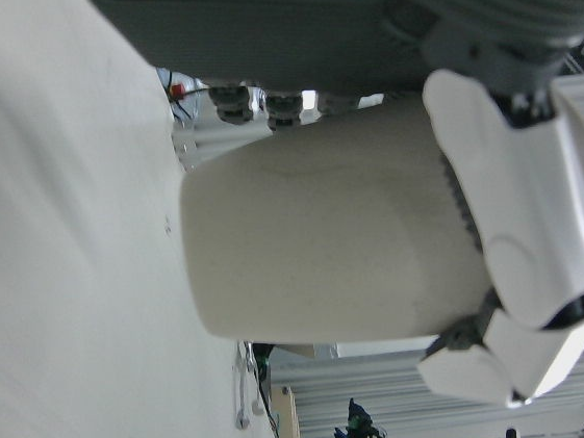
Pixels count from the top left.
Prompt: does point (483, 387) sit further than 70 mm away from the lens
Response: yes

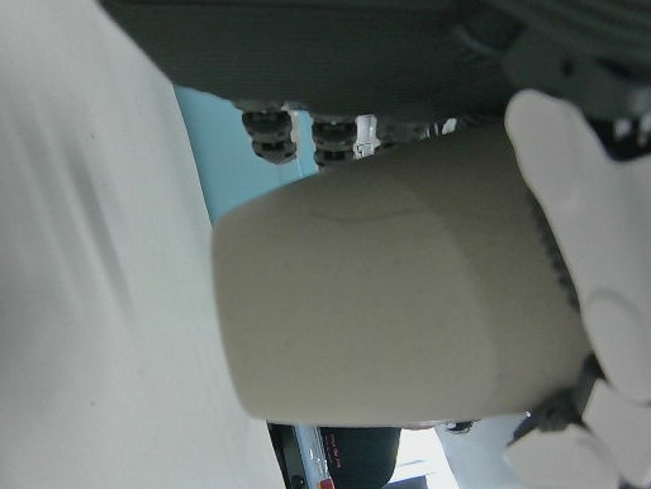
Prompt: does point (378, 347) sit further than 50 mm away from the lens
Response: yes

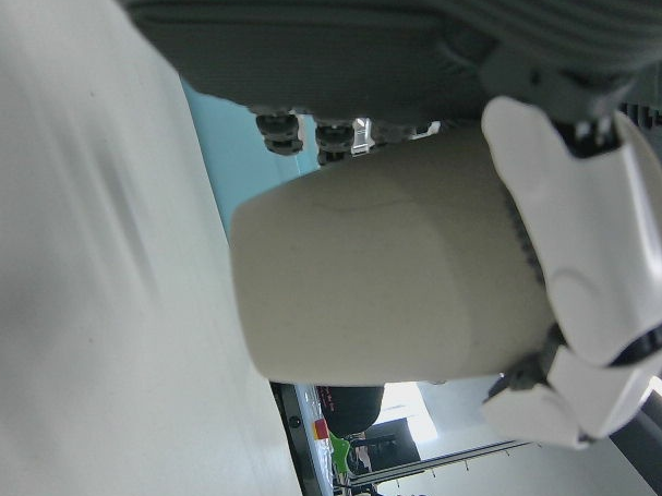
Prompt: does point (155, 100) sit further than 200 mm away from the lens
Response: yes

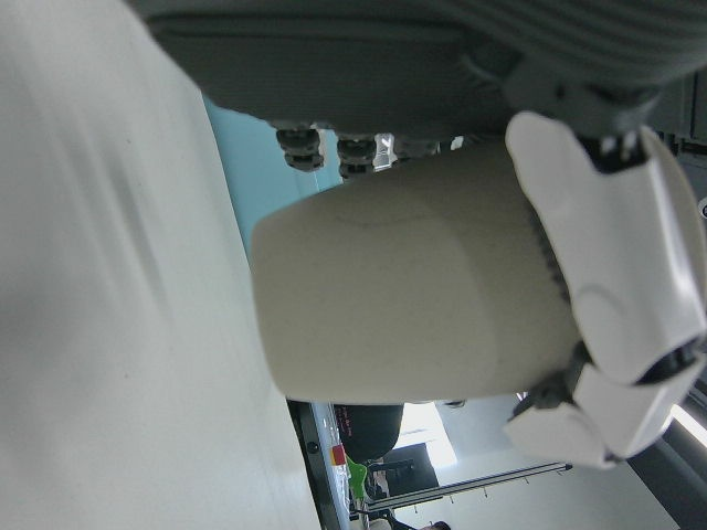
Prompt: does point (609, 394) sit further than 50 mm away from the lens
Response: yes

